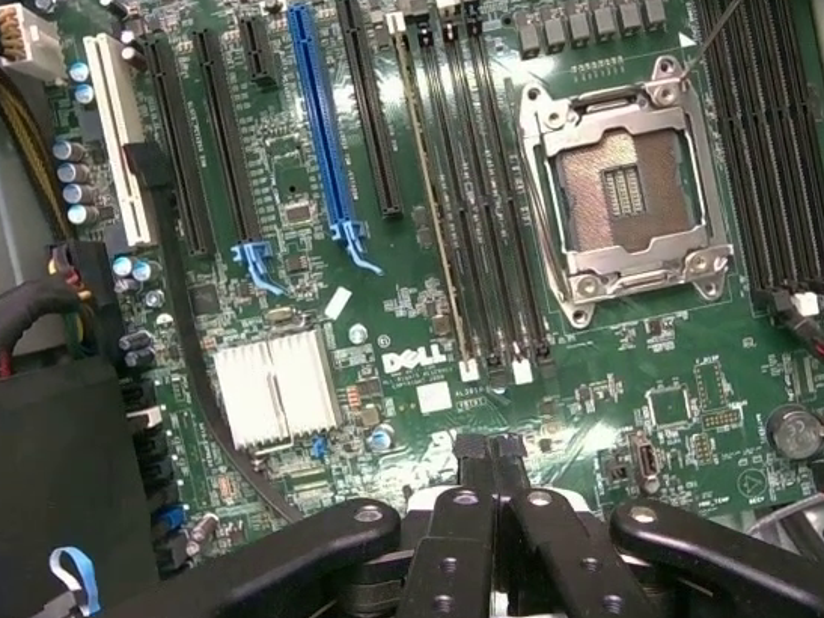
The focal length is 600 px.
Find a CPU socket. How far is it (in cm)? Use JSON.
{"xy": [625, 205], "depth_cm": 24.6}
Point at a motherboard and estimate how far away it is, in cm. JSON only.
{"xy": [461, 210], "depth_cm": 24.4}
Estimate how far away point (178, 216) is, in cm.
24.8
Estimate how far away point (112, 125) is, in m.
0.236
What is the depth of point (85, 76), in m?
0.242
